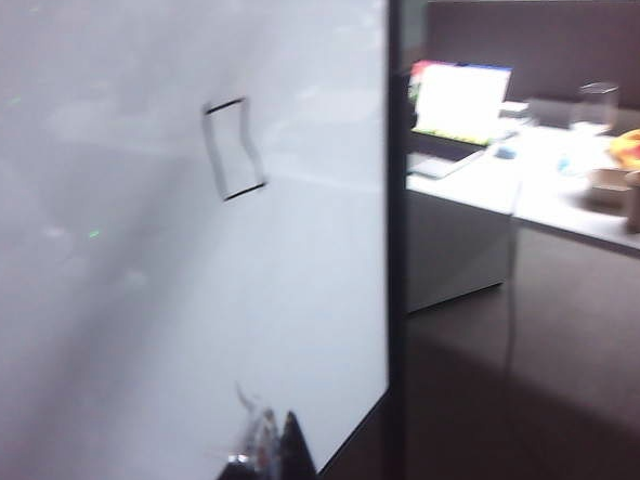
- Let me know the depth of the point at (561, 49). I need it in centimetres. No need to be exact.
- The range from the camera to the point at (561, 49) is 147 cm.
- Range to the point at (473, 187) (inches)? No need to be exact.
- The range from the camera to the point at (473, 187) is 46 in.
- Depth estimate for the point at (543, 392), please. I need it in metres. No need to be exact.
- From where the picture was taken, the point at (543, 392) is about 1.58 m away.
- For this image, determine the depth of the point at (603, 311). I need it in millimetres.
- From where the picture was taken, the point at (603, 311) is about 1867 mm away.
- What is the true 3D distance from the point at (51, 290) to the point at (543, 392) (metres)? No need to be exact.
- The point at (543, 392) lies at a distance from the point at (51, 290) of about 1.61 m.
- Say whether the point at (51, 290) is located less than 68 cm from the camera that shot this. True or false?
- true
